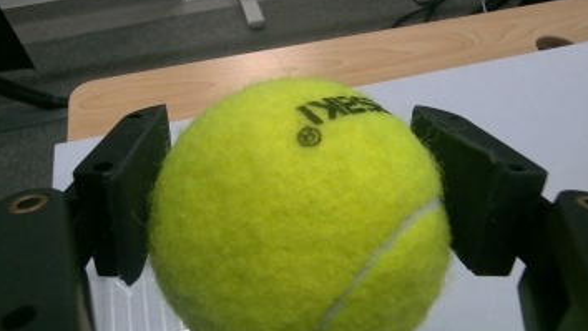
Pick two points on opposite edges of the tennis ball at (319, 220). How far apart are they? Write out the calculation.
Real size ≈ 6.5 cm
Edges: (151, 220), (445, 220)
Size in pixels = 445 - 151 = 294 px
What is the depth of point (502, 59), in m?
0.38
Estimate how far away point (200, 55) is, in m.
1.41
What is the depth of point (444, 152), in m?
0.10
